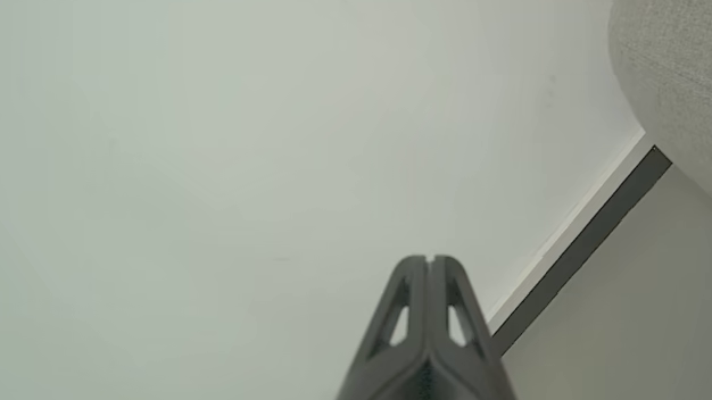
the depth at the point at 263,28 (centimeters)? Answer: approximately 62.6 cm
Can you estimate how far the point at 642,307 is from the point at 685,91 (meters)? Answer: approximately 0.435 m
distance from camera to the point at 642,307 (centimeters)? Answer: approximately 64.4 cm
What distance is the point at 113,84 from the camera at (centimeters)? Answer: approximately 65.3 cm
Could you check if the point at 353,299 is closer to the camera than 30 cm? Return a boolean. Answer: false
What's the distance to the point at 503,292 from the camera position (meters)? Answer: approximately 0.799 m
